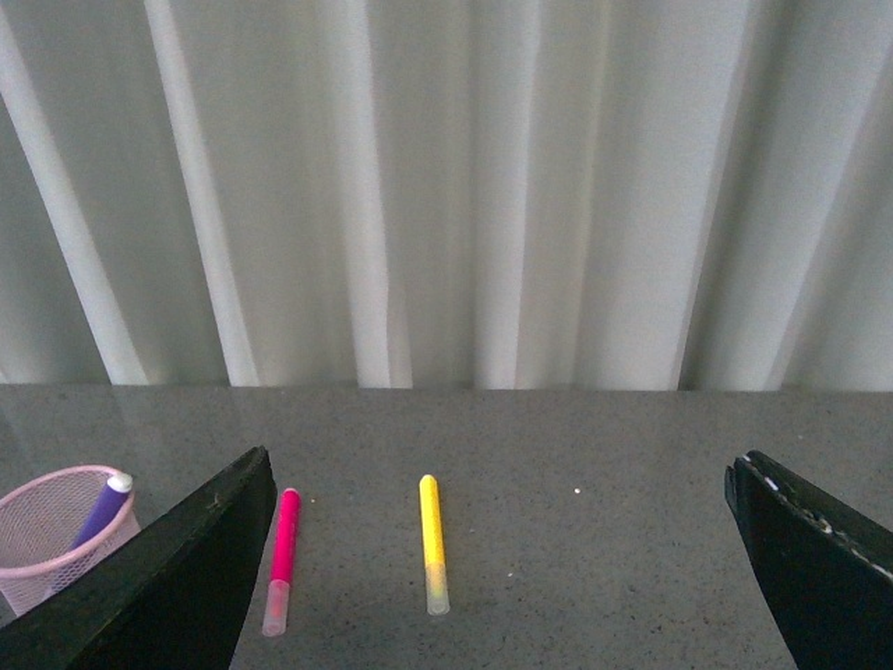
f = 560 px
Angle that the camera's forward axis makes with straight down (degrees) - 62 degrees
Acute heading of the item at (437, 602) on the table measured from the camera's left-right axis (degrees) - 85 degrees
